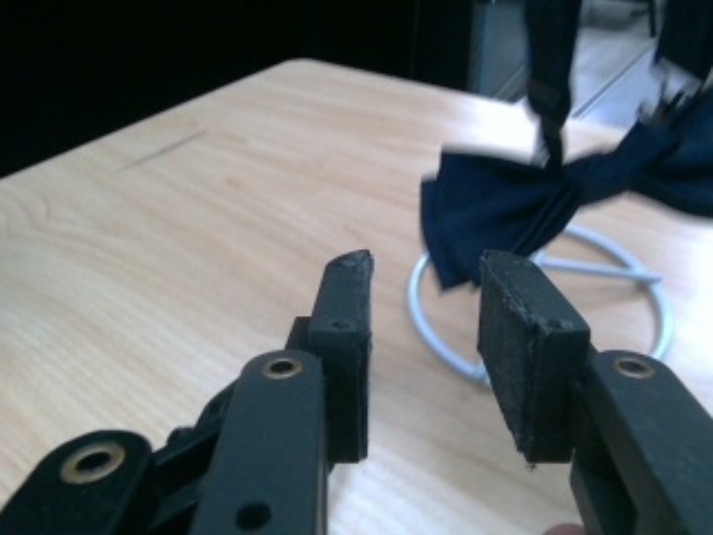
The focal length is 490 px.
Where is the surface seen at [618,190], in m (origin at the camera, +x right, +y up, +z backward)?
(0.081, 0.024, -0.144)

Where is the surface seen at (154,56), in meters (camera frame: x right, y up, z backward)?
(-0.429, 0.451, -1.062)

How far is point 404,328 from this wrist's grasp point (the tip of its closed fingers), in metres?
0.141

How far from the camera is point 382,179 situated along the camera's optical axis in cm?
36.6

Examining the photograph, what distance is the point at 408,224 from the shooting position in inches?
12.62

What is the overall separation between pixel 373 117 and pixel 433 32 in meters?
0.996

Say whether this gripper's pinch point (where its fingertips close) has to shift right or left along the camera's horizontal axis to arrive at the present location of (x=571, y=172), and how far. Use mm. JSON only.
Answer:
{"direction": "right", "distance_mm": 51}

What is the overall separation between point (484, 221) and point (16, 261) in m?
0.309

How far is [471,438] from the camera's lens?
0.658ft

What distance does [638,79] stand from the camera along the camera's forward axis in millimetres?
2097

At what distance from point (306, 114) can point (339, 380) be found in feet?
1.402

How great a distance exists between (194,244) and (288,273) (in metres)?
0.073

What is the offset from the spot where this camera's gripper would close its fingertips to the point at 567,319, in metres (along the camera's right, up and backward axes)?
(0.016, -0.002, 0.038)

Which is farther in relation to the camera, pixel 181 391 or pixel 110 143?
pixel 110 143

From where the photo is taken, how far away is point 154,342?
0.259 metres

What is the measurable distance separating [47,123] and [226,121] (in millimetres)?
619

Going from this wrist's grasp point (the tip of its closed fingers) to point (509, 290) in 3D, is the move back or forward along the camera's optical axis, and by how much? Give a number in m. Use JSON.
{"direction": "back", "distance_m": 0.027}

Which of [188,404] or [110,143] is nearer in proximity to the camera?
[188,404]

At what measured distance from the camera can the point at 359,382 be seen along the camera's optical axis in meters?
0.078

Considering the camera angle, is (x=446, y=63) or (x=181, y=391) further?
(x=446, y=63)

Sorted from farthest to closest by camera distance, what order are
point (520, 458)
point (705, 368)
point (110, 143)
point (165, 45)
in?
point (165, 45) → point (110, 143) → point (705, 368) → point (520, 458)

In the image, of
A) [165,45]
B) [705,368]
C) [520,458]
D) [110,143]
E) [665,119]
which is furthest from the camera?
[165,45]

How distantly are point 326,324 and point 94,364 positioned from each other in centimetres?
21.9

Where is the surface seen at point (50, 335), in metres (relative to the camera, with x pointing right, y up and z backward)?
(-0.164, -0.037, -0.270)

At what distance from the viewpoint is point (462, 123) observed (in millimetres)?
431

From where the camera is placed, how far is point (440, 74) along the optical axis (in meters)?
1.396

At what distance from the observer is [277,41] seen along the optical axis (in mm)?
1367
